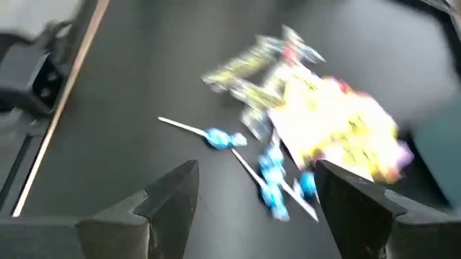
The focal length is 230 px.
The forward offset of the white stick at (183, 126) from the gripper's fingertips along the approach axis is 6 inches.
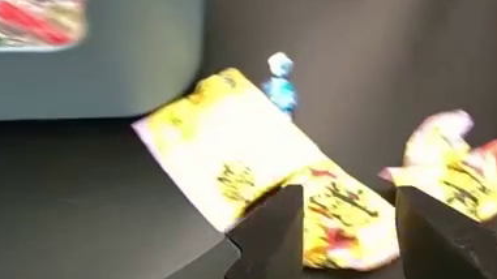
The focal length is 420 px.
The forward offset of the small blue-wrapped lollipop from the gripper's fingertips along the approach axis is 6 inches.
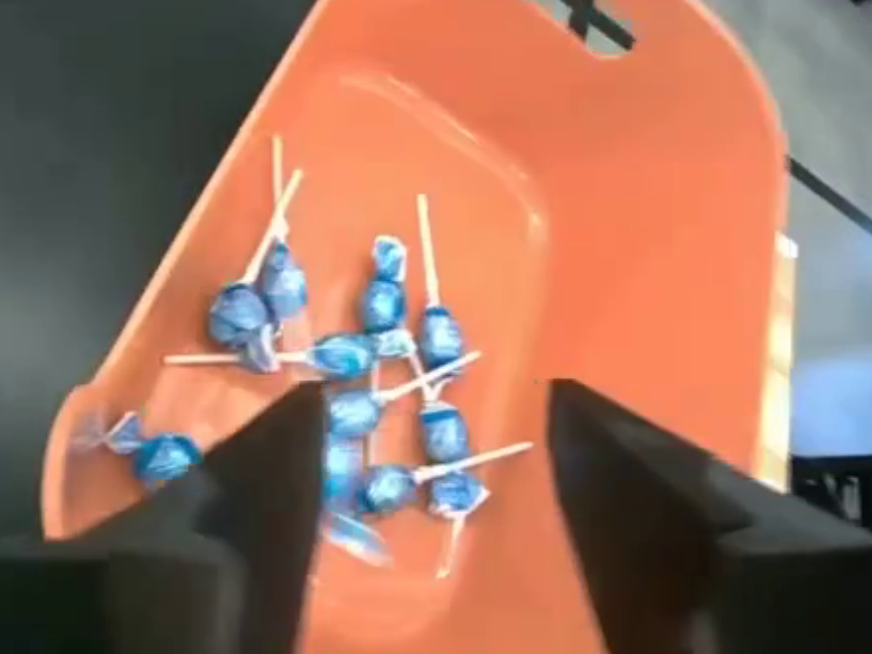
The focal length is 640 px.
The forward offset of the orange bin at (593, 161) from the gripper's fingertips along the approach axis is 8 inches.
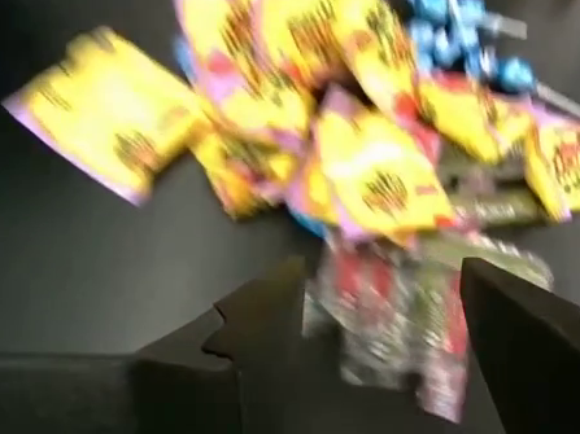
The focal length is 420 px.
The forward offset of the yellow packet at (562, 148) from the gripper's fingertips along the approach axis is 6 inches.
